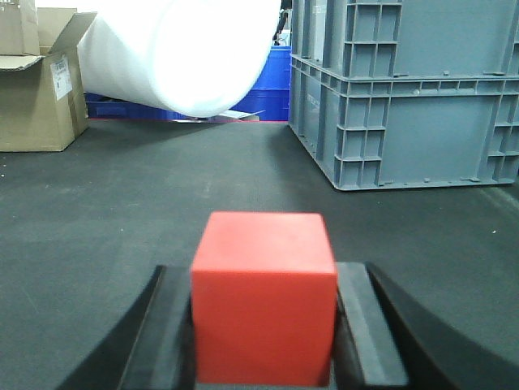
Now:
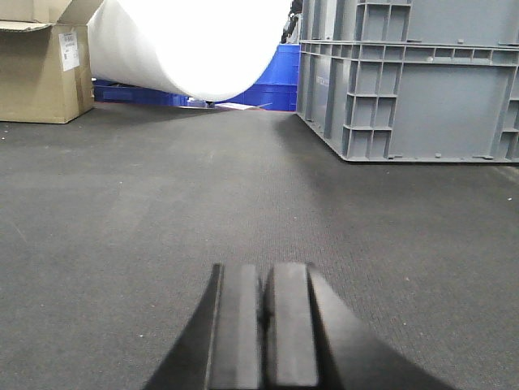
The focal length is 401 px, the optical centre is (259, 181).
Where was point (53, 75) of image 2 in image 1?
[46, 106]
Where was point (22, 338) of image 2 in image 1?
out of view
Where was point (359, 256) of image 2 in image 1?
hidden
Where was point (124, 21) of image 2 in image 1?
[114, 44]
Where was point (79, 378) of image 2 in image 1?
out of view
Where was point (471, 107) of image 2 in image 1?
[458, 134]
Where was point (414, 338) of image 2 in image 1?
out of view
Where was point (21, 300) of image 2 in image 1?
[41, 386]
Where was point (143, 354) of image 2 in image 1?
out of view
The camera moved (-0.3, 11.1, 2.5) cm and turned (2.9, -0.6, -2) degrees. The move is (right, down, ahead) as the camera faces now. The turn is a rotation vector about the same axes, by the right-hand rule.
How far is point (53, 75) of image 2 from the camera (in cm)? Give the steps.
Same point in image 1: (46, 106)
Lens distortion: small
With the camera's turn undone = (46, 106) rotated by (-2.9, 0.6, 2) degrees = (55, 120)
Disparity in y = 120 - 75 = 45 px
Pixels from centre = 120 - 181 = -61 px
Depth = (focal length * move down - pixels from centre * move ahead) / disparity = (401 * 11.1 - (-61) * 2.5) / 45 = (4451.1 - (-152.5)) / 45 = 4603.6 / 45 = 102.3 cm
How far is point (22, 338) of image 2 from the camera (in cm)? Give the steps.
Same point in image 1: out of view, so can't triangulate
Estimated depth: about 33.1 cm
